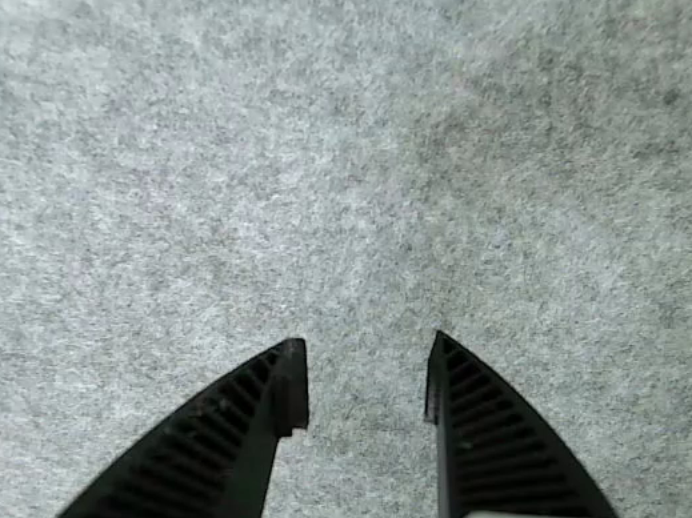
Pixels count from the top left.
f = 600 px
In the actual world, the point at column 684, row 59 is how far from the point at column 475, row 191? Use inches.
=> 2.3
How much distance separates the camera from the point at column 267, row 444? Use inches.
=> 4.5
Estimate the camera's range to the point at column 191, row 192. Use inches.
=> 6.5
